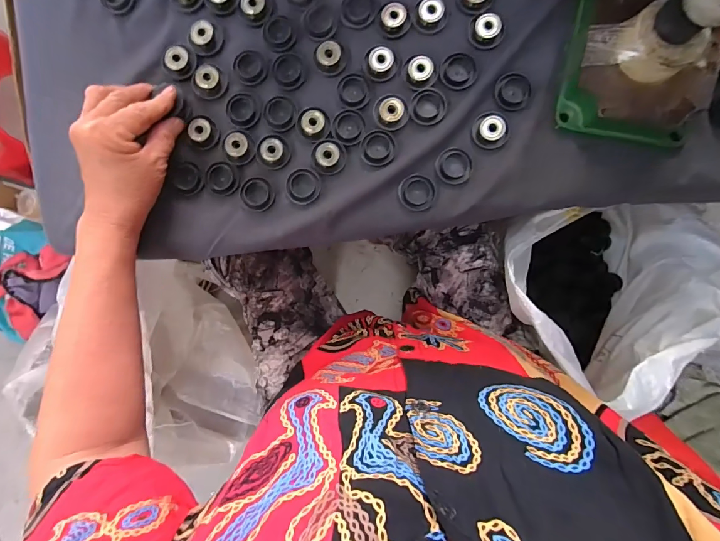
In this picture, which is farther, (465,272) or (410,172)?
(465,272)

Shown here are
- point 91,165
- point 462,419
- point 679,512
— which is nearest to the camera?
point 679,512

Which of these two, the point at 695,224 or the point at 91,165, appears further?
the point at 695,224

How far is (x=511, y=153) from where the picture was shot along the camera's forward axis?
35.6 cm

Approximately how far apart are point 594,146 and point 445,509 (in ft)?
1.082

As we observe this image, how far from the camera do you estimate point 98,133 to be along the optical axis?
0.964 feet

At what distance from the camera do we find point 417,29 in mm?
363

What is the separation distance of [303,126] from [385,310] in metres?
0.553

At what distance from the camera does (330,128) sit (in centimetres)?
36.1

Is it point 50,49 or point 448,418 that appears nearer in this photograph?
point 448,418

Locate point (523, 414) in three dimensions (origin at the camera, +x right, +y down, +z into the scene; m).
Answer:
(0.114, 0.101, 0.264)

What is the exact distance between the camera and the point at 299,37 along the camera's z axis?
0.362 m

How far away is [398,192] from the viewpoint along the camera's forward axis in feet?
1.181

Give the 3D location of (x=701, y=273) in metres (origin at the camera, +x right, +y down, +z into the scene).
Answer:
(0.433, 0.004, 0.490)

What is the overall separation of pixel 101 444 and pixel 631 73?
1.784 feet

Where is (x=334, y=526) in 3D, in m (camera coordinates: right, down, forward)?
(-0.014, 0.138, 0.197)

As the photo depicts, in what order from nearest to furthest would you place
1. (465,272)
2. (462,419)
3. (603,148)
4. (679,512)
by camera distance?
(679,512) < (462,419) < (603,148) < (465,272)

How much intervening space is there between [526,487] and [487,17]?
15.07 inches

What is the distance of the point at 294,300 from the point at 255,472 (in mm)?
231

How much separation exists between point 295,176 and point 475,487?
0.289m

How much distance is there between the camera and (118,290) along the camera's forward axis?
322 millimetres

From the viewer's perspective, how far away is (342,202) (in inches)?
14.19

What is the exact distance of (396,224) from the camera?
368mm
